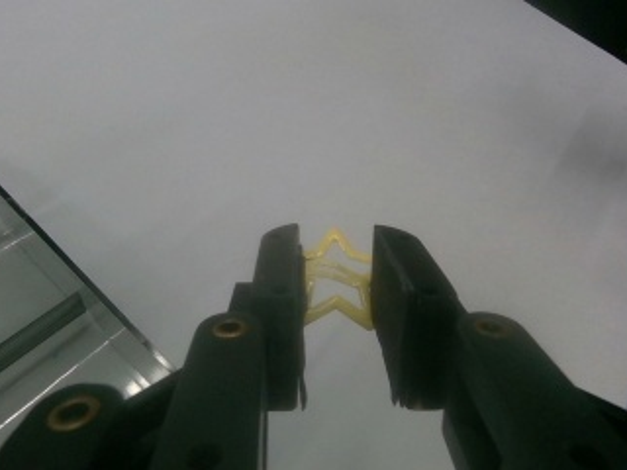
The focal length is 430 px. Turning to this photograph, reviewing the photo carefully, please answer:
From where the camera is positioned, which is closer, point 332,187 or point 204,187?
point 204,187

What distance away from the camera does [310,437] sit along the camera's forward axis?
0.175 metres

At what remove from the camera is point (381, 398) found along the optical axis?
7.60 inches

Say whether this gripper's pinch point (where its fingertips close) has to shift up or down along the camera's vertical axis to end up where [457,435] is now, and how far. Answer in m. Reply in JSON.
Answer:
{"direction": "down", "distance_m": 0.026}

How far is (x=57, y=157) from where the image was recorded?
0.683ft

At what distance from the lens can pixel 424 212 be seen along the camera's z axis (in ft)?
0.861

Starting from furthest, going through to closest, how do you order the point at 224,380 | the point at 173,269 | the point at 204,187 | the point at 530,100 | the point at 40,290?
the point at 530,100, the point at 204,187, the point at 173,269, the point at 40,290, the point at 224,380

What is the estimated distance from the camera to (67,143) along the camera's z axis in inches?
8.41

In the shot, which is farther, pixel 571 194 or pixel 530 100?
pixel 530 100

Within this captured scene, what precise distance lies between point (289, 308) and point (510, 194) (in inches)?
10.31

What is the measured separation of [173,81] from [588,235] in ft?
0.962

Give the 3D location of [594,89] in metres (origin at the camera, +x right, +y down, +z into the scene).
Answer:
(0.268, -0.140, 0.415)

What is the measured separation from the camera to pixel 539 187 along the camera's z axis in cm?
30.9

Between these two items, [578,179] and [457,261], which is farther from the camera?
[578,179]

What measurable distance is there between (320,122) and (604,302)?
21.0cm

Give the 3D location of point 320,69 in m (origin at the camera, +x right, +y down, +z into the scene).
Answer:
(0.005, -0.120, 0.308)

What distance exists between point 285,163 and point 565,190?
211mm

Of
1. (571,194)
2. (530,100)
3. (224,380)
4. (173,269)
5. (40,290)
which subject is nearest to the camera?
(224,380)

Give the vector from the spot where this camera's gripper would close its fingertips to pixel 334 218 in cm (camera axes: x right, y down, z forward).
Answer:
(0.6, -1.7, 12.6)

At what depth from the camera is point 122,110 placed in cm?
23.6

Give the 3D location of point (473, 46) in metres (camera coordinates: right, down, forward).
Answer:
(0.145, -0.172, 0.391)

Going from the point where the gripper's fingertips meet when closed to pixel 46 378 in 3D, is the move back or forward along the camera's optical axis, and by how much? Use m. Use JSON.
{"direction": "forward", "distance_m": 0.041}

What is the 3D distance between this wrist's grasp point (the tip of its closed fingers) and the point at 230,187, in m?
0.131

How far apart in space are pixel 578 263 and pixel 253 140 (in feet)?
0.727

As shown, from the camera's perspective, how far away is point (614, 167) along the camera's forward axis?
0.353 metres

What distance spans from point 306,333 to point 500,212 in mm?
163

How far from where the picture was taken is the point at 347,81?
30.9cm
